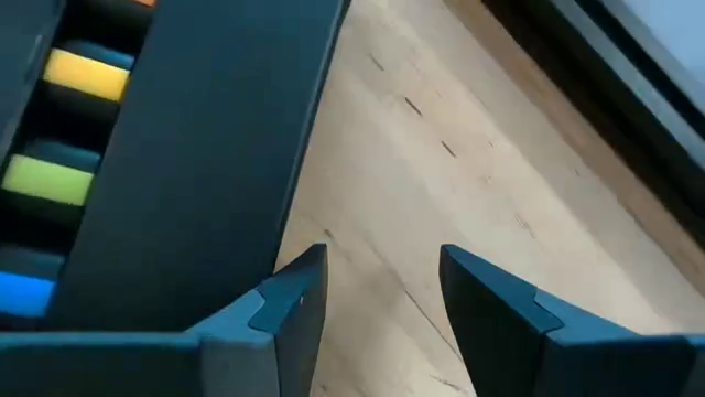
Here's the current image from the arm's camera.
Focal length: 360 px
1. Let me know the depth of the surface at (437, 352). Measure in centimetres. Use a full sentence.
Along the camera's viewing axis, the surface at (437, 352) is 11.4 cm out.
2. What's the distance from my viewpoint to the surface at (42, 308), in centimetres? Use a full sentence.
From the viewpoint of this photo, the surface at (42, 308) is 7.2 cm away.
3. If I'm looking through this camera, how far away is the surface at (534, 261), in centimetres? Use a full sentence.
The surface at (534, 261) is at a depth of 12.0 cm.
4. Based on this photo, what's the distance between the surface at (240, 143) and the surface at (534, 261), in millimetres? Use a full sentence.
The estimated distance from the surface at (534, 261) to the surface at (240, 143) is 101 mm.
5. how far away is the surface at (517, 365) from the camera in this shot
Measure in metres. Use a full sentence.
The surface at (517, 365) sits 0.066 m from the camera.
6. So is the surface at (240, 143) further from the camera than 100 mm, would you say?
no
